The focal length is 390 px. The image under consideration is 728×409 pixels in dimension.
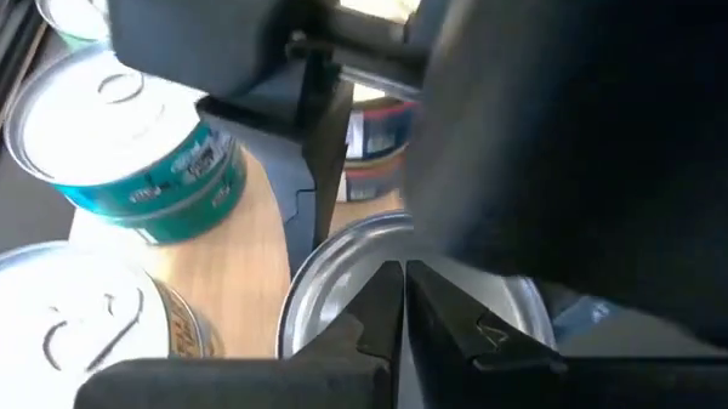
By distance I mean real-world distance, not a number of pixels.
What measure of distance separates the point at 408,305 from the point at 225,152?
5.41 inches

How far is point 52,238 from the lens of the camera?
257 mm

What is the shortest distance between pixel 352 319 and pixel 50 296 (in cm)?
11.9

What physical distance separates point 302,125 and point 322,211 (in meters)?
0.036

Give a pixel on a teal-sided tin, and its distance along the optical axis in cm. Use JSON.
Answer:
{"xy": [130, 149], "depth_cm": 16.2}

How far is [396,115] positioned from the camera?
16.2cm

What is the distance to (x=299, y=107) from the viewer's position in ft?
0.300

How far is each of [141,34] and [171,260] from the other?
147 millimetres

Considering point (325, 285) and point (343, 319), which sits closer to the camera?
point (343, 319)

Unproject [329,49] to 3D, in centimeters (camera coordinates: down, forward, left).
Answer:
(-3.7, 9.4, 0.8)

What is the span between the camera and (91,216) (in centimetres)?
21.6

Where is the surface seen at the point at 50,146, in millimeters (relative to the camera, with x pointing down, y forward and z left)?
(-24, 163, 130)

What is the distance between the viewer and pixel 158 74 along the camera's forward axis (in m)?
0.082

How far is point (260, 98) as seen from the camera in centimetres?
9.0

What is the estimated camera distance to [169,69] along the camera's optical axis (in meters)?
0.081

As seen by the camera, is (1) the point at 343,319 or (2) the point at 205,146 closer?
(1) the point at 343,319

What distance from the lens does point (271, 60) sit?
0.270 feet

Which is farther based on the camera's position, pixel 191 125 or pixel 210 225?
pixel 210 225
